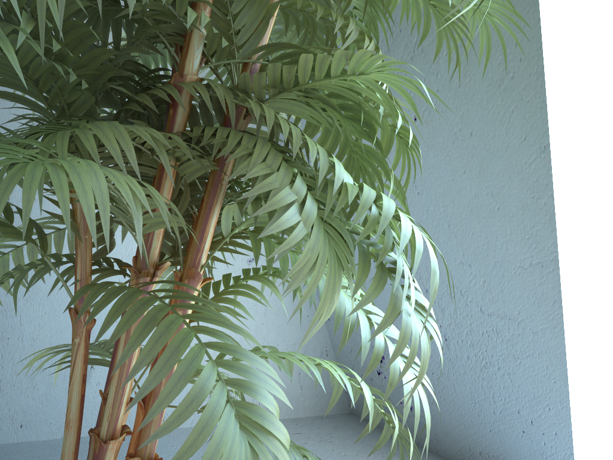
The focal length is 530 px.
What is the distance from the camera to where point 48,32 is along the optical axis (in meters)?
0.51

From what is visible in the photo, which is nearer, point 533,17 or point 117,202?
point 117,202

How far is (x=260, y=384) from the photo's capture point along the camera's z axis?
538mm

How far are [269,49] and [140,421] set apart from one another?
1.75 ft

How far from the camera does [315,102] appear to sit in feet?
2.42

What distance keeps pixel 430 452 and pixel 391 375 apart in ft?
6.60

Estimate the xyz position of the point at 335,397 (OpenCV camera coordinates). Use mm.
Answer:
(48, 279, 886)

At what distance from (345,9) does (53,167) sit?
654mm

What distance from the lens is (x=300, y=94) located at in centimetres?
72

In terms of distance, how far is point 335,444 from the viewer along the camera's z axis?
2225 mm

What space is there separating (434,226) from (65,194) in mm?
1530

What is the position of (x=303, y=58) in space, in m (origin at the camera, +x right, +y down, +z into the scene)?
(0.00, -0.20, 0.63)

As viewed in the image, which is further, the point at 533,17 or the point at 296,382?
the point at 296,382

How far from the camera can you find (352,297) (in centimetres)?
55

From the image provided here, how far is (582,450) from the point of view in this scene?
6.11 ft

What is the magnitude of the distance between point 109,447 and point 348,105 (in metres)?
0.55

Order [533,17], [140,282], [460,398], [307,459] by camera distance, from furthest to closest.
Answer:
1. [460,398]
2. [533,17]
3. [307,459]
4. [140,282]

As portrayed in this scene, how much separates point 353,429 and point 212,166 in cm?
209

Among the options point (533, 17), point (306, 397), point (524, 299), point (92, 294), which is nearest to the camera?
point (92, 294)

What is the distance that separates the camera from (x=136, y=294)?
566 millimetres

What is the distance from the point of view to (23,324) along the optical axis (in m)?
1.60

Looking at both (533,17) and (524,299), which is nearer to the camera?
(533,17)

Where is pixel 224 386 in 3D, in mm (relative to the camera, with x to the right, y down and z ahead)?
(-79, 151, 513)
